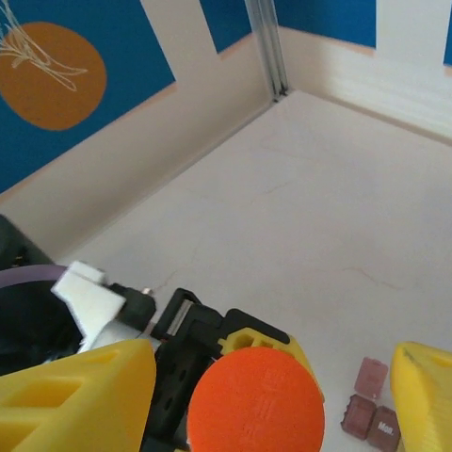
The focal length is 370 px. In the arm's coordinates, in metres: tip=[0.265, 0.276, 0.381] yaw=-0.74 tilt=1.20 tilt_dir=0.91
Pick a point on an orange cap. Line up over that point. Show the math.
Orange cap: pixel (255, 403)
Where the gripper would land: (299, 411)
Error right in the image ≈ -0.015 m
Error up in the image ≈ 0.003 m
Image right, in the arm's axes = (cos(yaw), sin(yaw)) = (cos(-0.74), sin(-0.74)) = (0.738, -0.674)
Image up, in the arm's axes = (-sin(yaw), cos(yaw)) = (0.674, 0.738)
Move = error right × image right + error up × image up = -0.015 × (0.738, -0.674) + 0.003 × (0.674, 0.738) = (-0.009, 0.012) m
Target = tip + move = (0.265, 0.276) + (-0.009, 0.012) = (0.256, 0.288) m
Length of the move = √((-0.009)² + 0.012²) = 0.015 m
Already lined up (within 0.02 m)? 0.015 < 0.02, so yes
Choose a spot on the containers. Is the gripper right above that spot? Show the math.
Containers: pixel (368, 414)
Where the gripper would land: (299, 411)
Error right in the image ≈ 0.036 m
Error up in the image ≈ 0.070 m
Image right, in the arm's axes = (cos(yaw), sin(yaw)) = (cos(-0.74), sin(-0.74)) = (0.738, -0.674)
Image up, in the arm's axes = (-sin(yaw), cos(yaw)) = (0.674, 0.738)
Move = error right × image right + error up × image up = 0.036 × (0.738, -0.674) + 0.070 × (0.674, 0.738) = (0.074, 0.027) m
Target = tip + move = (0.265, 0.276) + (0.074, 0.027) = (0.339, 0.303) m
Length of the move = √(0.074² + 0.027²) = 0.079 m
Lined up (within 0.02 m)? 0.079 ≥ 0.02, so no
